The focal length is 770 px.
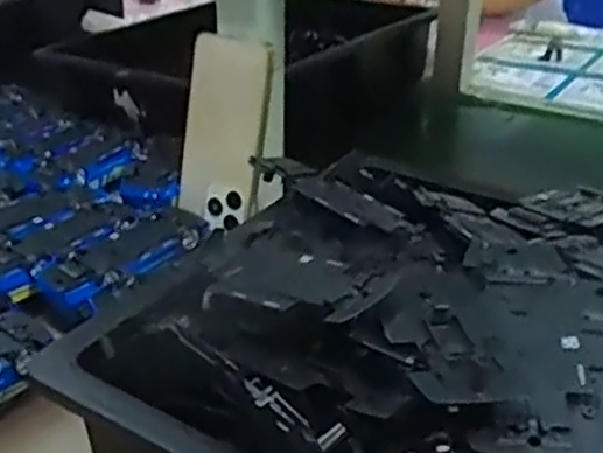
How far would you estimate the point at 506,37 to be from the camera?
124.6cm

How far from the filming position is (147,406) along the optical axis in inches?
13.01

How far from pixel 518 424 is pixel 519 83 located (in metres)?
0.841

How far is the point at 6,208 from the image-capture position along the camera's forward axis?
0.619m

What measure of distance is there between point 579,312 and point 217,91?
1.244 feet

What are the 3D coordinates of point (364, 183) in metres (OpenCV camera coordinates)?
(0.039, -0.026, 0.475)

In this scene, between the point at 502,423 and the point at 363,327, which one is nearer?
the point at 502,423

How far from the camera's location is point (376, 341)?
31.5cm

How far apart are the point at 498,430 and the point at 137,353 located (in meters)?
0.163

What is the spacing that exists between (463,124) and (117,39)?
48.1 cm

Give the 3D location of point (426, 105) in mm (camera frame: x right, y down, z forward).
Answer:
(168, -163, 1046)

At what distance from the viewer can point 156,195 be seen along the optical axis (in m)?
0.651

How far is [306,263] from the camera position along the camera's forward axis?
1.237 feet

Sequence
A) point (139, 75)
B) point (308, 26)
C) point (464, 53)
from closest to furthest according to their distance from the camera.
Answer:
1. point (139, 75)
2. point (464, 53)
3. point (308, 26)

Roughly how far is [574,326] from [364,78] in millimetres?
675

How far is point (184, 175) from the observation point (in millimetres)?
649

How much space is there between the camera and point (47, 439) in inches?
17.34

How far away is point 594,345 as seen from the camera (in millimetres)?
318

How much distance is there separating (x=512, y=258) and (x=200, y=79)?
35.4 centimetres

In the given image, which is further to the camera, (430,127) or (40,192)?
(430,127)

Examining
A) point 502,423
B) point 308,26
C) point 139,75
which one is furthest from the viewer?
point 308,26

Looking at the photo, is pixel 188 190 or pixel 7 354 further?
pixel 188 190

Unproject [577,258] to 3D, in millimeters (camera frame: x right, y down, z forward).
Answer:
(144, 17, 406)
